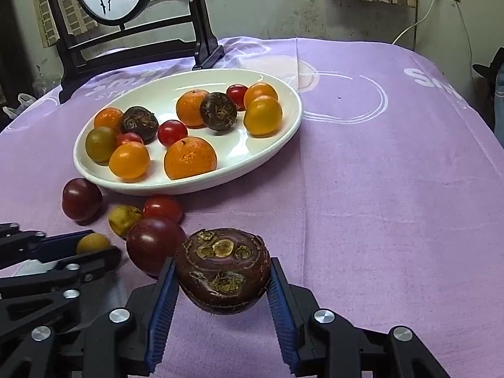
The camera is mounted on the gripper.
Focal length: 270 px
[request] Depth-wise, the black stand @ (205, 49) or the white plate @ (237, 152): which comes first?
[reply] The white plate is the nearer one.
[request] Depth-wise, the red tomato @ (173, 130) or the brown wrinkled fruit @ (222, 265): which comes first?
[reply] The brown wrinkled fruit is the nearer one.
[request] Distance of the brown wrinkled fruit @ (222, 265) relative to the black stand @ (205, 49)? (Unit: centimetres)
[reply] Somewhere around 44.7 centimetres.
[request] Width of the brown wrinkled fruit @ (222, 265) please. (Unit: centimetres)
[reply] The brown wrinkled fruit @ (222, 265): about 3.9 centimetres.
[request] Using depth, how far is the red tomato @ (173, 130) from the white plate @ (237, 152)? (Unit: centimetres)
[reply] Around 6.8 centimetres, point to point.
